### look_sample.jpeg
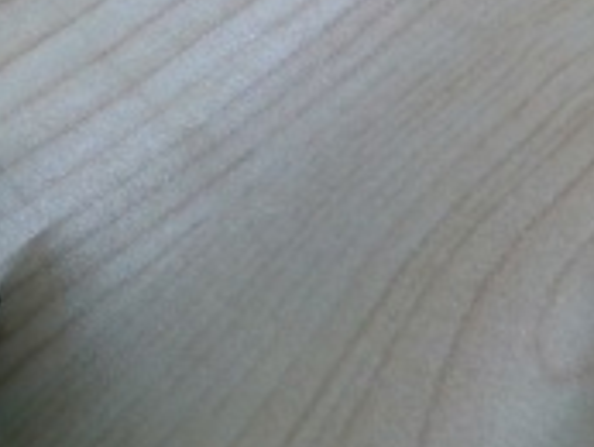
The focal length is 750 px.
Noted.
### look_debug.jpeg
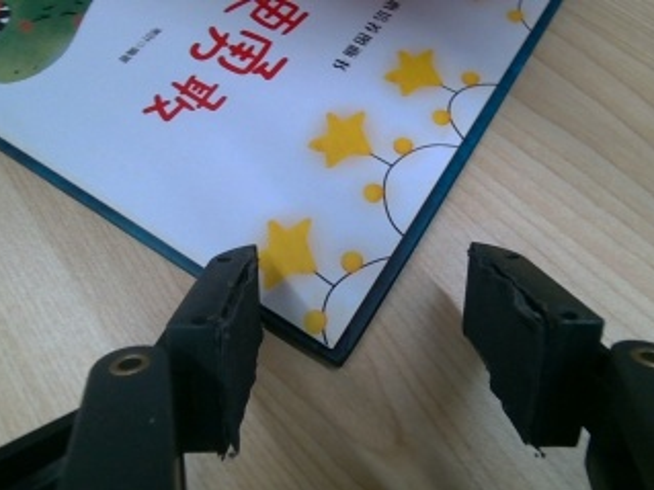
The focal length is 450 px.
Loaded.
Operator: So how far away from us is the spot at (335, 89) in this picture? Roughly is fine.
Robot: 140mm
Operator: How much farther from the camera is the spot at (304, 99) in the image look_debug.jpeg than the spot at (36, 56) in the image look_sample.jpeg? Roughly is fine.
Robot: 31mm
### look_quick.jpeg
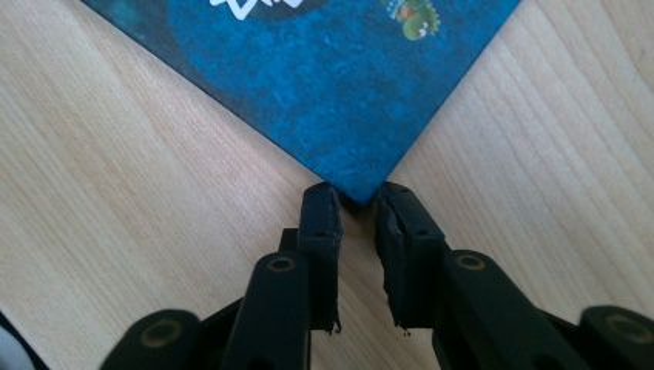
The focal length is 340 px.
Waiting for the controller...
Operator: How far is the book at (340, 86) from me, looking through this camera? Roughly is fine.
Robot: 85mm
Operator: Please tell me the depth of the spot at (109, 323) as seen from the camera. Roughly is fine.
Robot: 117mm
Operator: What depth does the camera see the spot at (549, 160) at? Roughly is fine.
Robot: 109mm
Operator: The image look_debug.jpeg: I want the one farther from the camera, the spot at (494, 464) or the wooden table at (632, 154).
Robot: the wooden table at (632, 154)
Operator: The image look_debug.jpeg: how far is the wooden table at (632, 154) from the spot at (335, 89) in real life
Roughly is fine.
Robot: 91mm
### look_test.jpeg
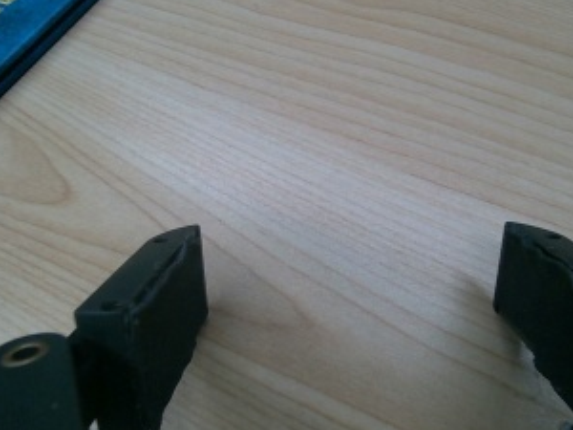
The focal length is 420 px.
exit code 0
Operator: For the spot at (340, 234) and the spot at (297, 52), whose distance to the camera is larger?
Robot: the spot at (297, 52)
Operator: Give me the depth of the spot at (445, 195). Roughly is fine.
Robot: 119mm
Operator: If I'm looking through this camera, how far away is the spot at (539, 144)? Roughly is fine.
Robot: 126mm
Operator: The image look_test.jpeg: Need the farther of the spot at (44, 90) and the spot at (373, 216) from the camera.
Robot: the spot at (44, 90)
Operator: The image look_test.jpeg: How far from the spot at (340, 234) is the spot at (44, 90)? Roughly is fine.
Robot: 115mm
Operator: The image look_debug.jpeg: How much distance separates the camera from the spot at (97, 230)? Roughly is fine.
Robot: 120mm
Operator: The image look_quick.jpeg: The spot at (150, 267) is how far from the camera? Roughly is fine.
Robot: 114mm
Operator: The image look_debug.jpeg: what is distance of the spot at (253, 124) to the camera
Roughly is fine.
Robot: 134mm
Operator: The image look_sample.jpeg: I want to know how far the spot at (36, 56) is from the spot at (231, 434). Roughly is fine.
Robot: 60mm
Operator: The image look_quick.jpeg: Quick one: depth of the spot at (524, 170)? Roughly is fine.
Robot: 109mm
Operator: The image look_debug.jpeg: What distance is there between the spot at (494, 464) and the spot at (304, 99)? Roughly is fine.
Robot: 111mm
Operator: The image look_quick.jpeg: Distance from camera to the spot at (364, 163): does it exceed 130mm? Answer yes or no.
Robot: no
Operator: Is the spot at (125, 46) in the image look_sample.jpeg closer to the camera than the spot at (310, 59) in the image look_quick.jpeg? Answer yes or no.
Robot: no
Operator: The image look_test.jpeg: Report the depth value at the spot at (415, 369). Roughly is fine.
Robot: 95mm
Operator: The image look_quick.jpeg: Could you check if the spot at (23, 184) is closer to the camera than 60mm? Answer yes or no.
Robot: no
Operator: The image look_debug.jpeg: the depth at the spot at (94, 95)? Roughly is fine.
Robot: 139mm
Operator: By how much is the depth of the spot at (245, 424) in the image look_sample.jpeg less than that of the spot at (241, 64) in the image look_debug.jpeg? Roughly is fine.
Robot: 52mm
